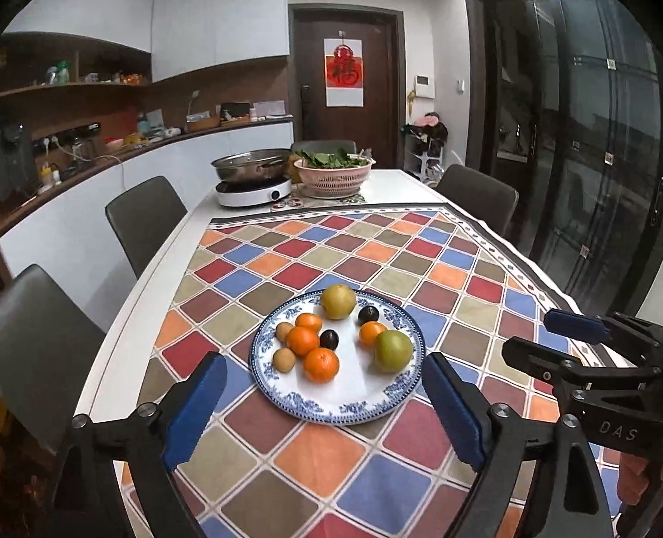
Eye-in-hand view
Prompt: Please tell me the depth of point (248, 75) as seen from the camera.
(A) 1.05 metres
(B) 0.42 metres
(C) 0.67 metres
(D) 1.65 metres
Response: (D)

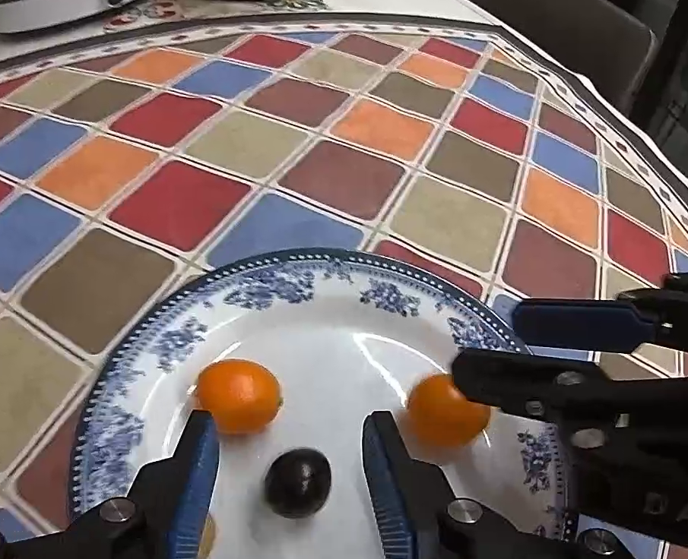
Prompt: Please tell me the depth of point (96, 306) as seen from the camera.
(A) 0.43 metres
(B) 1.70 metres
(C) 0.86 metres
(D) 0.22 metres
Response: (D)

